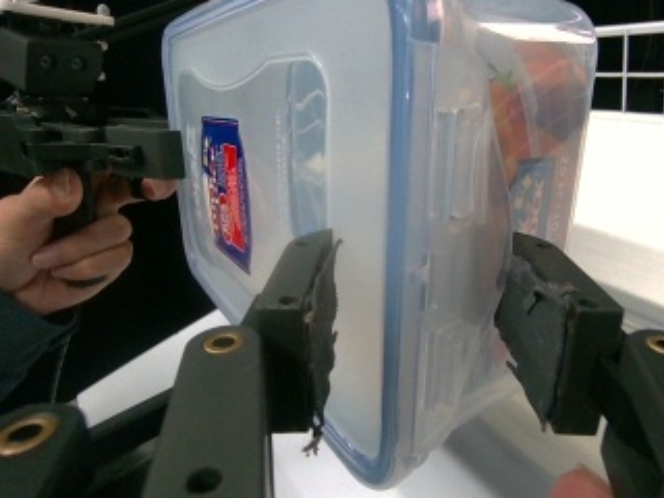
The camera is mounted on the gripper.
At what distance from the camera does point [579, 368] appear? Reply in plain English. Relative to the camera, point [579, 368] sits at a depth of 7.1 centimeters.
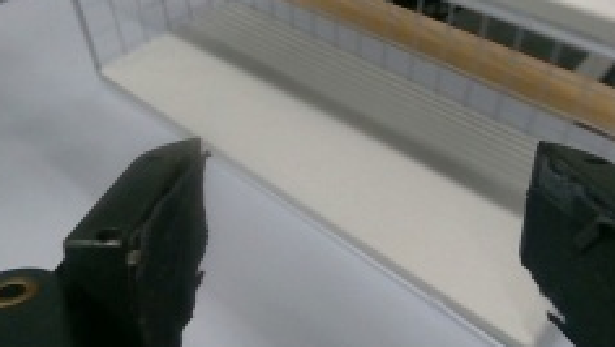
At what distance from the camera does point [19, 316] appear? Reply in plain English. Relative to the camera, point [19, 316] sits at a depth of 6.2 centimeters.
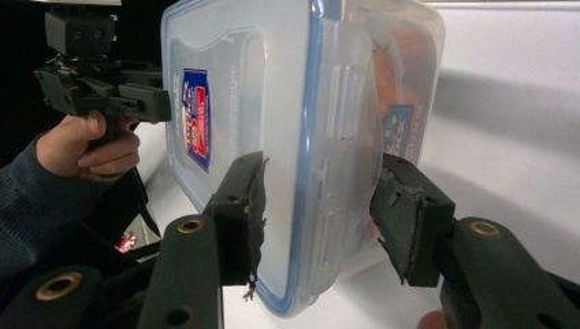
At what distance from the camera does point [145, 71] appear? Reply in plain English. Relative to the camera, point [145, 71] sits at a depth of 26.6 centimeters.
